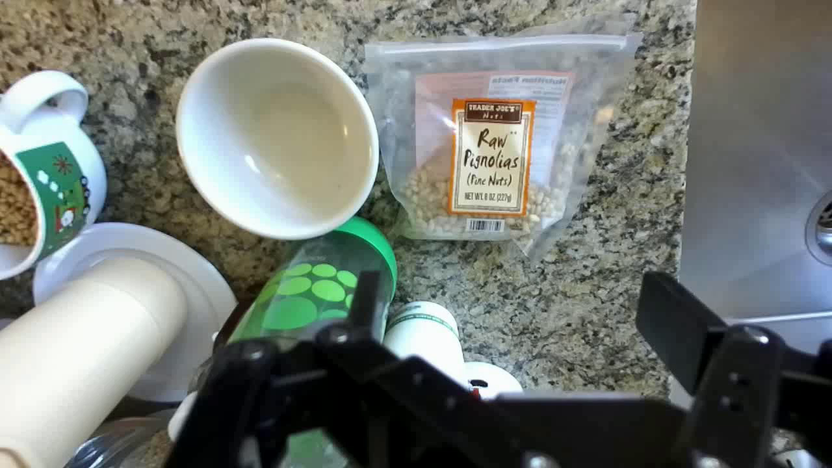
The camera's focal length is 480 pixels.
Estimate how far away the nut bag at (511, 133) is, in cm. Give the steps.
Physical span: about 16.1 cm
Edge pixels: (501, 37), (525, 254)
Span in the image = sqrt((525 - 501)^2 + (254 - 37)^2) = 218 px
Depth = focal length * physical span / span in the image = 480 * 16.1 / 218 = 35.4 cm
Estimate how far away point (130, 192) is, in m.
0.396
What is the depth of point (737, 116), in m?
1.105
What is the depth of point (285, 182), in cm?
36.9
